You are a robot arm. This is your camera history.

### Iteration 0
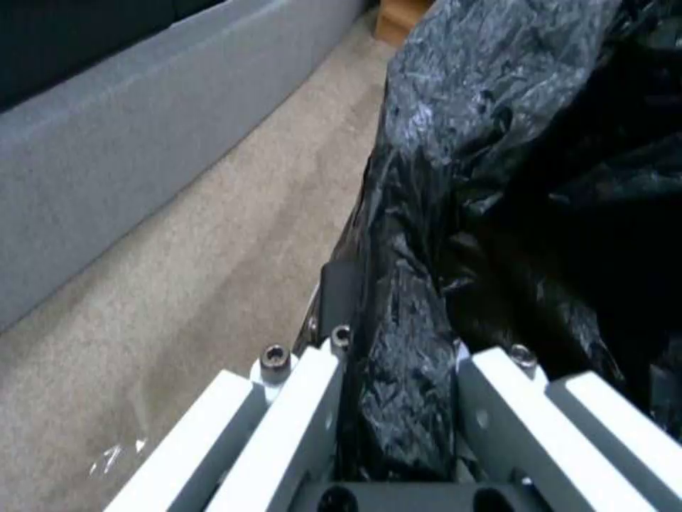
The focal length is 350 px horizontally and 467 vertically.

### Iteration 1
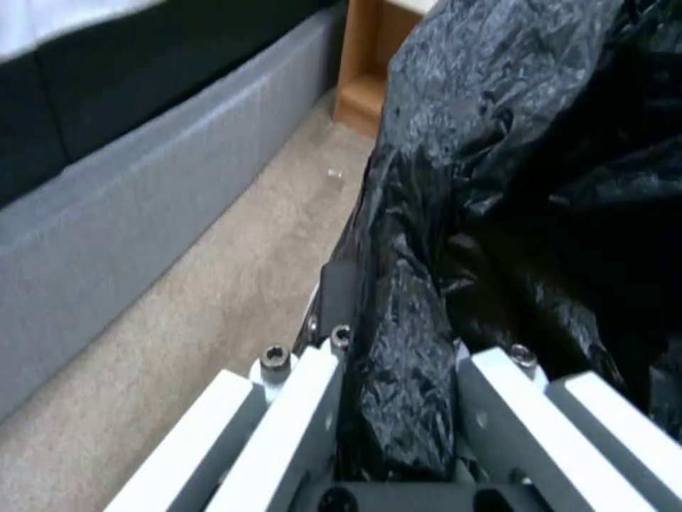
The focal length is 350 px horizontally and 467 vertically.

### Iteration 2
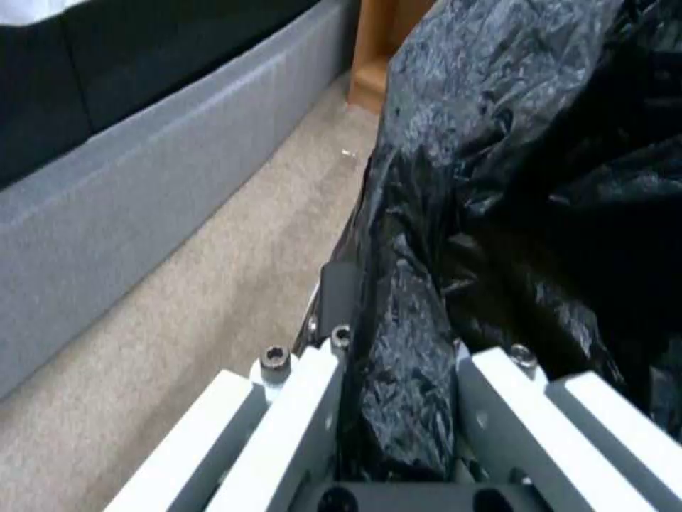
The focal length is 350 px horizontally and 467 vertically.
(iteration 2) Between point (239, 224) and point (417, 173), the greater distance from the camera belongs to point (239, 224).
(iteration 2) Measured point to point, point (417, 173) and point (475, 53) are 48 mm apart.
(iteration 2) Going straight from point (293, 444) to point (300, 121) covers 869 mm.
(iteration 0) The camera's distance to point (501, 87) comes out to 132 mm.
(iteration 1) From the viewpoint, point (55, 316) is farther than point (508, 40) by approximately 287 mm.
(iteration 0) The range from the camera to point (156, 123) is 463 mm.
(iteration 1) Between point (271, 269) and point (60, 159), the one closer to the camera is point (60, 159).
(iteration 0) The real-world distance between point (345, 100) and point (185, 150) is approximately 408 mm.
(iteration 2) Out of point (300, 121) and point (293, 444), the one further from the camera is point (300, 121).
